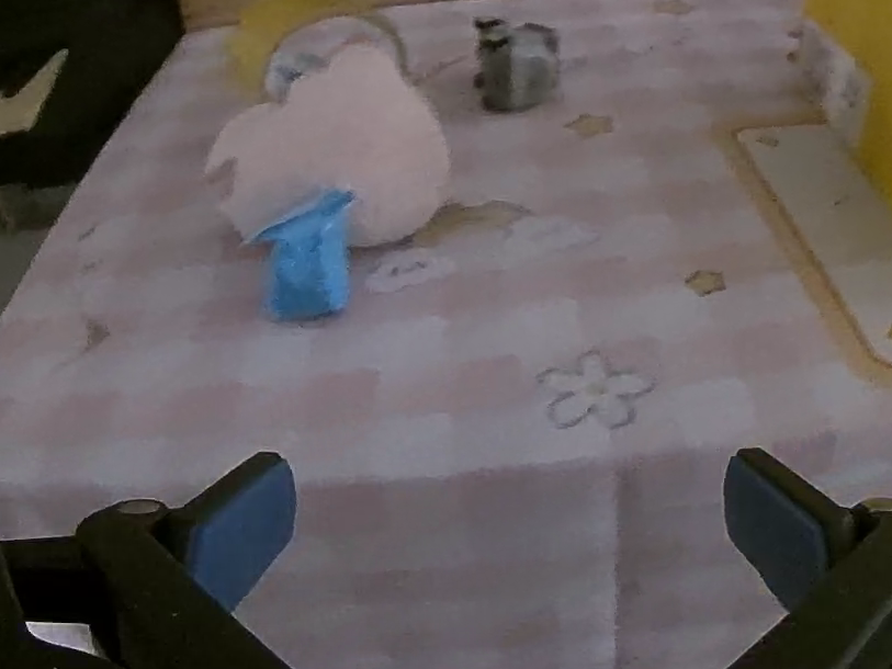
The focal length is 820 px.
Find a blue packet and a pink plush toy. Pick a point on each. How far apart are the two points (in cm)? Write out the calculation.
Blue packet: at (306, 260), depth ≈ 31.1 cm
Pink plush toy: at (345, 150), depth ≈ 31.7 cm
Gap in the image plane ≈ 4.5 cm
Depth gap = 31.7 - 31.1 = 0.6 cm
Total distance = √(gap in the image plane² + depth gap²) = √(4.5² + 0.6²) = 4.5 cm
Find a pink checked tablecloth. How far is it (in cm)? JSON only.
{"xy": [465, 496], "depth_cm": 26.8}
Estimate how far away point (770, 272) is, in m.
0.333
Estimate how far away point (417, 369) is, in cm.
29.9
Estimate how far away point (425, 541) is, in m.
0.280
